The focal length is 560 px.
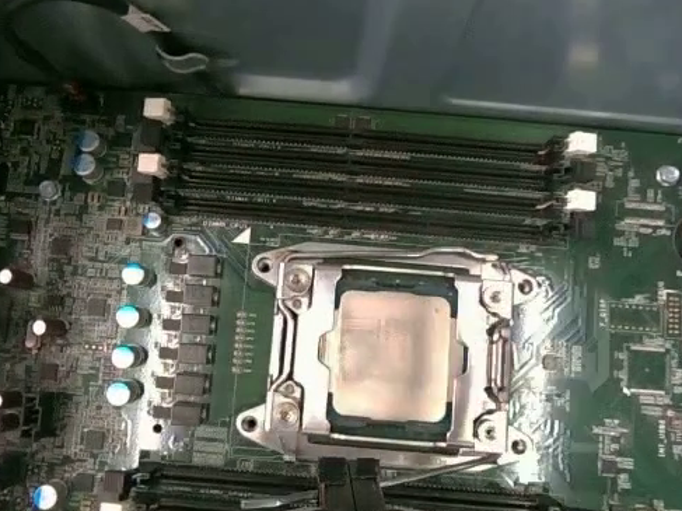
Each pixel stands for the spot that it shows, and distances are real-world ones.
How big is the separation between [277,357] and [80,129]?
113 millimetres

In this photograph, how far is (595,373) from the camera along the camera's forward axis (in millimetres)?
200

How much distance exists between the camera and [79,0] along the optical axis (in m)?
0.153

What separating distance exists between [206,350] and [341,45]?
4.31 inches

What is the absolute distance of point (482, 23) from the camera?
6.17 inches

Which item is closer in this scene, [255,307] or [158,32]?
[158,32]

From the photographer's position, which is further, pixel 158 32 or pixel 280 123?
pixel 280 123

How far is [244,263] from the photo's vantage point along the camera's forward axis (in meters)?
0.199

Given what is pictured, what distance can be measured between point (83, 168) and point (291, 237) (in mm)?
78

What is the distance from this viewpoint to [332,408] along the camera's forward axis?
0.187m

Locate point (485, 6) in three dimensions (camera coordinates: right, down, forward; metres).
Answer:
(0.038, -0.066, 0.150)

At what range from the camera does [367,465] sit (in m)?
0.152

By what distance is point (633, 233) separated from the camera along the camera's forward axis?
20.9 centimetres

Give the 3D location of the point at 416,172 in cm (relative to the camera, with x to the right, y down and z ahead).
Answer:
(2.7, -3.0, 20.4)

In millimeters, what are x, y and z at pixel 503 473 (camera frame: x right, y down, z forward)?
(56, 76, 193)

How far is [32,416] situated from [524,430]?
16.8cm

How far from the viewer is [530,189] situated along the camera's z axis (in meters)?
0.206

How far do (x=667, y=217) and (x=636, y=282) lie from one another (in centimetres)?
2.7

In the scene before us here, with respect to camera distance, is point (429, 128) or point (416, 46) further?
point (429, 128)

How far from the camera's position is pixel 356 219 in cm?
20.2

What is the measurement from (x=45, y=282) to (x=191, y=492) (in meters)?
0.091
